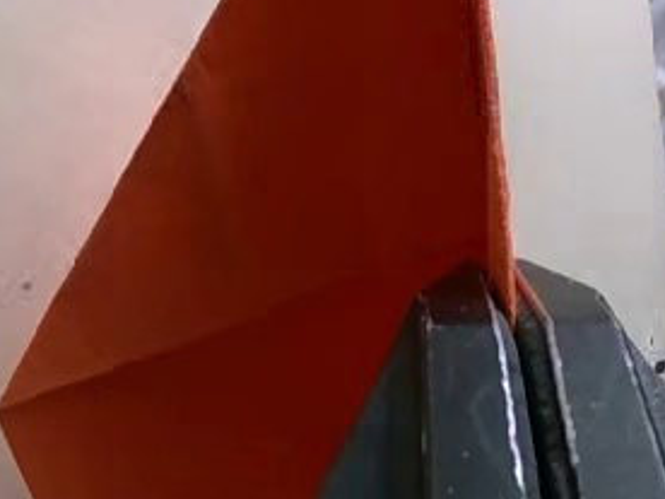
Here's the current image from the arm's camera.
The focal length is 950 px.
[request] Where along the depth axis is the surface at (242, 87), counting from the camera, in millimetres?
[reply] About 107 millimetres.
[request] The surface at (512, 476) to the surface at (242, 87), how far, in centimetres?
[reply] About 5.9 centimetres.
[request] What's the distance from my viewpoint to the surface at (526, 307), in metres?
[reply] About 0.078 metres.
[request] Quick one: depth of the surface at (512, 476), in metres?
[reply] About 0.062 metres.
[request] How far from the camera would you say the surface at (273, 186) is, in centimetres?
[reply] About 10.7 centimetres.
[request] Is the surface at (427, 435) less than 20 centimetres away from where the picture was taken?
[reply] Yes.
